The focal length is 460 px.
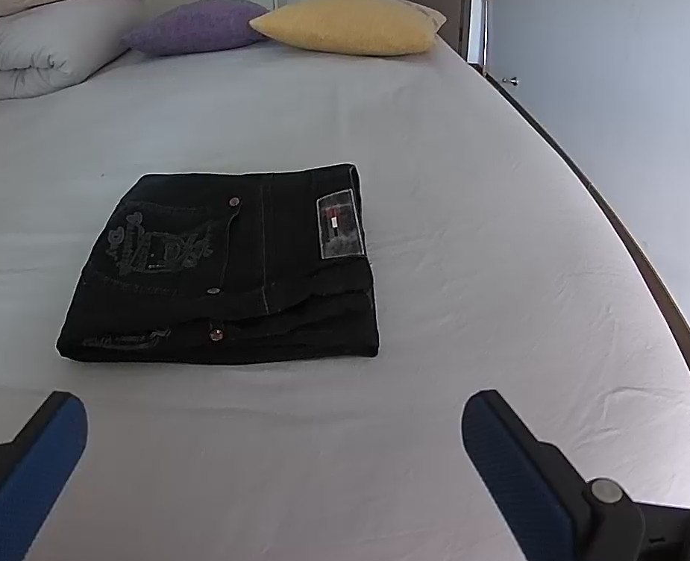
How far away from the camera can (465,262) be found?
1.654 feet

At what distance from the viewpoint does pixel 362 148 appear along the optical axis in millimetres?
697

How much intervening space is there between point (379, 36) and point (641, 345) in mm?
970

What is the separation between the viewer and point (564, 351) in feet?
1.35

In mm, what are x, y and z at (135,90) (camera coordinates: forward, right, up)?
(925, -482, 449)

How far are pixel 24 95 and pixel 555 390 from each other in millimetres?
1409

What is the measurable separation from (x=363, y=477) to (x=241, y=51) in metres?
1.19

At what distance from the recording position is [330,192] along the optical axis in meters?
0.55

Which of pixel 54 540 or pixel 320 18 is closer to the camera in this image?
pixel 54 540

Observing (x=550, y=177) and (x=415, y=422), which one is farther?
(x=550, y=177)

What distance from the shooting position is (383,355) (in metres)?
0.40

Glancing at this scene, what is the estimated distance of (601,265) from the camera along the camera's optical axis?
511 mm

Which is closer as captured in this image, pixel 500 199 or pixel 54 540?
pixel 54 540

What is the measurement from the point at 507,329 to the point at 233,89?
770 millimetres

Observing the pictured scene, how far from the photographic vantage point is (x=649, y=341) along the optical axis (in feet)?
1.39

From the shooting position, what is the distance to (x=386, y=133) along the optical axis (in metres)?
0.74

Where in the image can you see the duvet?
(11, 42)

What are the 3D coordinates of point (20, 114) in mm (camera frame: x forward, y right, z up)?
(861, -787, 410)
